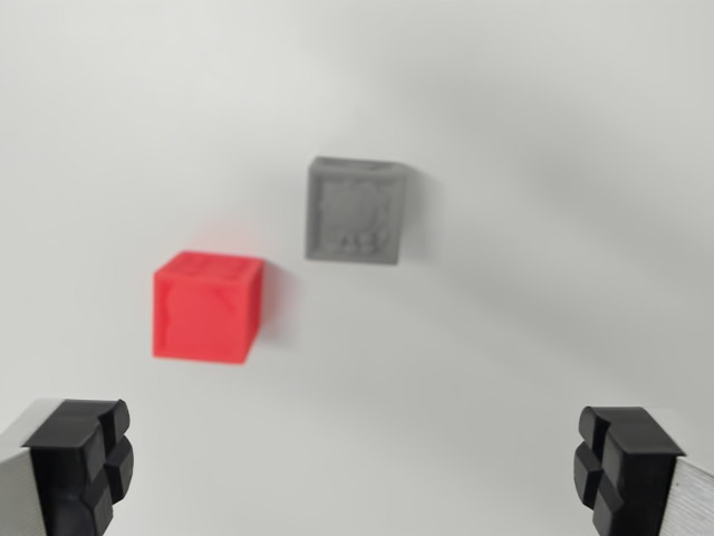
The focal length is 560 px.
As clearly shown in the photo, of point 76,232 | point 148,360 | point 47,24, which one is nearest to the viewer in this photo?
point 47,24

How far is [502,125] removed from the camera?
35.4cm

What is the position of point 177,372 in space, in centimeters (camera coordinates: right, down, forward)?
(-13.3, 7.2, 40.0)

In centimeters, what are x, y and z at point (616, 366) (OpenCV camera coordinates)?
(17.6, 6.8, 40.1)

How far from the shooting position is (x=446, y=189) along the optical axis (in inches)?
14.36

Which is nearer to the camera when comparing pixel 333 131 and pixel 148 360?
pixel 333 131

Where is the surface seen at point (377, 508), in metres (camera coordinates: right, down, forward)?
(0.009, 0.182, 0.434)

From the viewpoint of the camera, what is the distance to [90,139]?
355 mm

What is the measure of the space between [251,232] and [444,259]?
129mm

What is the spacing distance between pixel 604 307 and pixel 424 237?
0.439ft

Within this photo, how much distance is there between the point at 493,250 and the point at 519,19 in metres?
0.14

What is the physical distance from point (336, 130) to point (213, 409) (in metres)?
0.22

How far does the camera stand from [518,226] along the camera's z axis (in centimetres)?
37.2

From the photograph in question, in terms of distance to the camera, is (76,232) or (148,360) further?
(148,360)

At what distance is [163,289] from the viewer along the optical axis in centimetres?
32.9

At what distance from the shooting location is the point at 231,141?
35.6 cm

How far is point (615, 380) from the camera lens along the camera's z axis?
404 millimetres

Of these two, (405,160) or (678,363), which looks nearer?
(405,160)

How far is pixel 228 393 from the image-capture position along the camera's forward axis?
1.329 ft

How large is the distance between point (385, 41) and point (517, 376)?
9.51 inches

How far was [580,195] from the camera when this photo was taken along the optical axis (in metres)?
0.37

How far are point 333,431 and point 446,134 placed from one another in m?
0.23

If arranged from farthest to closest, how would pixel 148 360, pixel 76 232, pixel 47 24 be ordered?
1. pixel 148 360
2. pixel 76 232
3. pixel 47 24
